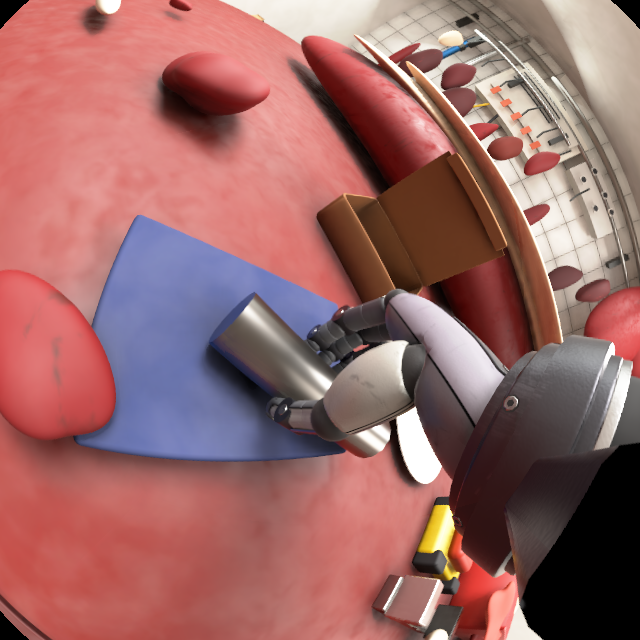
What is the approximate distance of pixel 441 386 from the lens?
6.3 cm

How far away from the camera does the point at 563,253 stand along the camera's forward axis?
73.09 inches

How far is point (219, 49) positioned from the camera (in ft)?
1.004

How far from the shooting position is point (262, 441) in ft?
0.446

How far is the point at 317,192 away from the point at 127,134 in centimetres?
26.1

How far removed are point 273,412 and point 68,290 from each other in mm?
139

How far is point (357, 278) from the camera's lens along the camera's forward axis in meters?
0.311

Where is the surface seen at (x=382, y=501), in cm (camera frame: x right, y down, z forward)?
(6.8, 19.7, 23.0)

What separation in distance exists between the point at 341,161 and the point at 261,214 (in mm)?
341

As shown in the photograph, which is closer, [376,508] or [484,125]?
[376,508]

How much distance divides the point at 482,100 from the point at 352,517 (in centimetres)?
338.8

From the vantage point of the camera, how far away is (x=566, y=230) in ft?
5.750

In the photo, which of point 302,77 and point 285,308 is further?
point 302,77

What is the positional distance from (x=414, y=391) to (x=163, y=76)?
387mm

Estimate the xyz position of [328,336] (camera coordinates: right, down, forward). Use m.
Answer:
(0.005, 0.010, 0.153)

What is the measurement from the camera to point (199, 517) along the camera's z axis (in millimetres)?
112

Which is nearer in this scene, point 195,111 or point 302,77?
point 195,111

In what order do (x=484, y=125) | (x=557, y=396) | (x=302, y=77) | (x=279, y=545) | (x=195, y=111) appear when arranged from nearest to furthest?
(x=557, y=396), (x=279, y=545), (x=195, y=111), (x=302, y=77), (x=484, y=125)

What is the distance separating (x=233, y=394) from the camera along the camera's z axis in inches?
5.28

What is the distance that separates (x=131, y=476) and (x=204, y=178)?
238mm

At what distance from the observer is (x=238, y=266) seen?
166 millimetres

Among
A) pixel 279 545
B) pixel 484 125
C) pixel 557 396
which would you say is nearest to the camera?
pixel 557 396

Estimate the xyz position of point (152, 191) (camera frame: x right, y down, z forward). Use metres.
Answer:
(-0.131, -0.100, 0.157)
